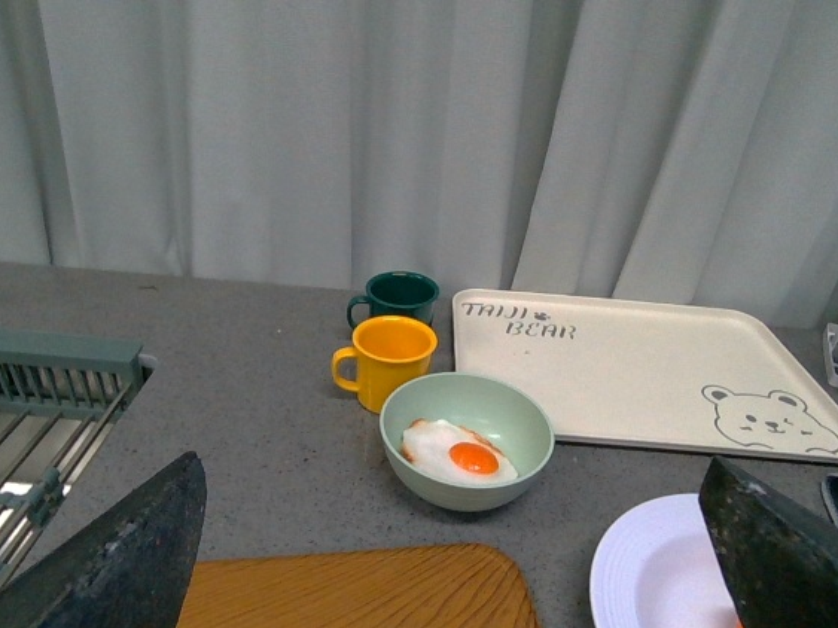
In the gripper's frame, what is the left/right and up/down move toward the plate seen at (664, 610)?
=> Right 170 millimeters and down 269 millimeters.
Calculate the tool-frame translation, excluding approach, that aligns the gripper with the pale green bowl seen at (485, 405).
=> Right 70 millimeters and down 220 millimeters.
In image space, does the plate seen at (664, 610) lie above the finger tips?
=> No.
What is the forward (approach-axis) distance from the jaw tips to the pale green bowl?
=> 350 millimeters.
